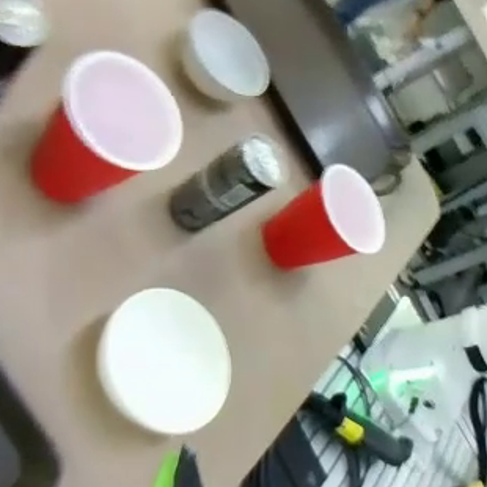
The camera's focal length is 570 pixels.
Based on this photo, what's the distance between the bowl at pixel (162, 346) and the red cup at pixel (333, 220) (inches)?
8.2

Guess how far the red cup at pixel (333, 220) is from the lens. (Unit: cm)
54.5

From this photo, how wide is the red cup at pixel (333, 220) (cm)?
7.9

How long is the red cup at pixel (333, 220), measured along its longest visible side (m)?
0.129

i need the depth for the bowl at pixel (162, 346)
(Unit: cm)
41.9

